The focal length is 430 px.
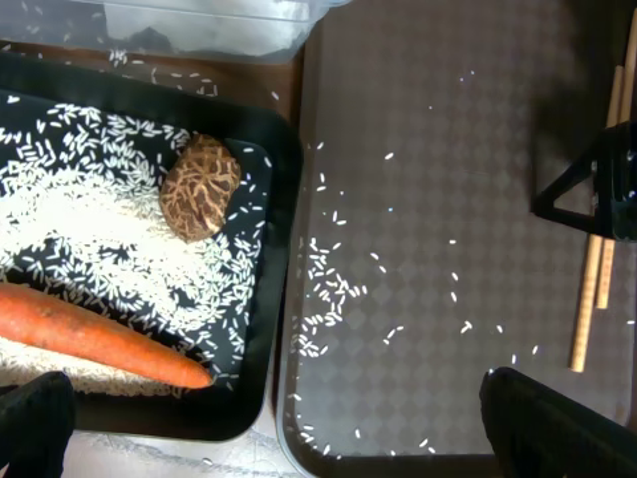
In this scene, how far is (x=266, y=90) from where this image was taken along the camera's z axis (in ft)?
0.929

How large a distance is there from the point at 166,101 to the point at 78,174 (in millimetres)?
70

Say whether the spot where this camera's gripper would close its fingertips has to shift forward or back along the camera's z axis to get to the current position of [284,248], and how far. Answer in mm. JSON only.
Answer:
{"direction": "forward", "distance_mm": 169}

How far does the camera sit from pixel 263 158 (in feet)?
0.922

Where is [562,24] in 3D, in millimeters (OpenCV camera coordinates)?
(187, -166, 348)

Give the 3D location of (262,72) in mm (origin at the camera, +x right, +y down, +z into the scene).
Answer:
(-38, -110, 283)

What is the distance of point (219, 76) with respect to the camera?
10.89 inches

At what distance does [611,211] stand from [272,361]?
0.214 meters

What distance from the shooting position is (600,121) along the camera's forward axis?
0.356m

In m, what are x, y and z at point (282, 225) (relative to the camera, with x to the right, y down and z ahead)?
(-0.023, -0.009, 0.270)

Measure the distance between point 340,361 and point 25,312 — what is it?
19.1 centimetres

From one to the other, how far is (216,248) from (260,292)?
0.039m

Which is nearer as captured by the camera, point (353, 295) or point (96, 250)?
point (96, 250)

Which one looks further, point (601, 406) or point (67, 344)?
point (601, 406)

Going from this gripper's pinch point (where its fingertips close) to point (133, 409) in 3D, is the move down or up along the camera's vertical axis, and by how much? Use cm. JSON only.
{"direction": "down", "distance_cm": 6.7}

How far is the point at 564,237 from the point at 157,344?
0.304 metres

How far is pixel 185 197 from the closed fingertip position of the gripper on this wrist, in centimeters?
17.6

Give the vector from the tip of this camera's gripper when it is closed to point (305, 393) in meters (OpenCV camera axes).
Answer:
(0.001, 0.068, 0.189)

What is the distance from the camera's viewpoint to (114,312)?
0.252 meters

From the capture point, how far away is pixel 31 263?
239 mm

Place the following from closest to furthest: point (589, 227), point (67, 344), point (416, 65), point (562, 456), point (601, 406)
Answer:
point (562, 456) → point (67, 344) → point (589, 227) → point (416, 65) → point (601, 406)

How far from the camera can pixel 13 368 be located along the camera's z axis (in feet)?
0.766

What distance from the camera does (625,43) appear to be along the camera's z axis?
0.364 metres

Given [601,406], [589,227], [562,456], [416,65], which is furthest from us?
[601,406]

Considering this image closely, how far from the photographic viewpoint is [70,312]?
0.227 meters

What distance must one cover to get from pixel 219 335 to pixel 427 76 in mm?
231

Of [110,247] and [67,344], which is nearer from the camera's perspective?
[67,344]
